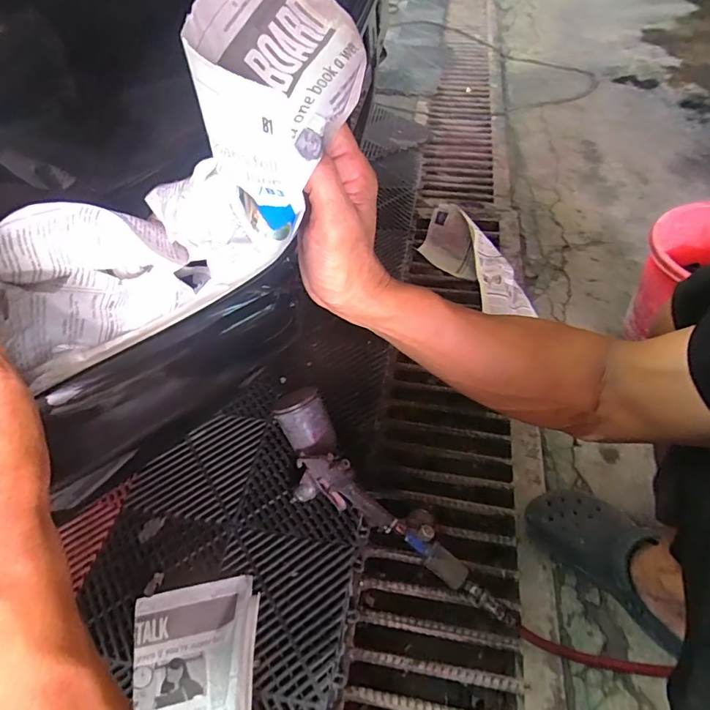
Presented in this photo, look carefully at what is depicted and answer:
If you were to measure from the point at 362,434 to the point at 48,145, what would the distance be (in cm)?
62.0

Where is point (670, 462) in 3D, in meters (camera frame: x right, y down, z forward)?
(0.302, 0.104, 0.438)

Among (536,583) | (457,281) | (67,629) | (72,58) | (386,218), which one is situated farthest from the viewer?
(386,218)

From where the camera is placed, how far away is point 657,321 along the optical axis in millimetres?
421

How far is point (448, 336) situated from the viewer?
355mm

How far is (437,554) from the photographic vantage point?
643mm

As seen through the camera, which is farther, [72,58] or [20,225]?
[72,58]

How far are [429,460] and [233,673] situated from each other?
42.4 cm

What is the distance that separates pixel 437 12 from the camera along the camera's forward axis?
2313 millimetres

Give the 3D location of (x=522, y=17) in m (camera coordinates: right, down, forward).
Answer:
(0.829, -1.671, 2.264)

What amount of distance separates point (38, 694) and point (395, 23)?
270.5cm

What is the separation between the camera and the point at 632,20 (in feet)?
6.962

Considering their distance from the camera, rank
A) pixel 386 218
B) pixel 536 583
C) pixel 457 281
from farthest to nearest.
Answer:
pixel 386 218, pixel 457 281, pixel 536 583

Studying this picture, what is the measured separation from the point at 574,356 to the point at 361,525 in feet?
1.556

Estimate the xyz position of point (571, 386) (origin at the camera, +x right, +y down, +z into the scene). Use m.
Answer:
(0.174, 0.025, 0.368)

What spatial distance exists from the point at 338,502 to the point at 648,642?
0.453 meters

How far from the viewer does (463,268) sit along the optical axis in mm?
1091

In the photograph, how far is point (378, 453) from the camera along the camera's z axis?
808 millimetres

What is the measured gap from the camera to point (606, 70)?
5.707 ft

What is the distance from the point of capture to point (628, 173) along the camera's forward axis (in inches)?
50.24

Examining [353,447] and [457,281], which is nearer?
[353,447]

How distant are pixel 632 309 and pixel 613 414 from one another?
0.607 m

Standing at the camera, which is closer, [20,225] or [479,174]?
[20,225]
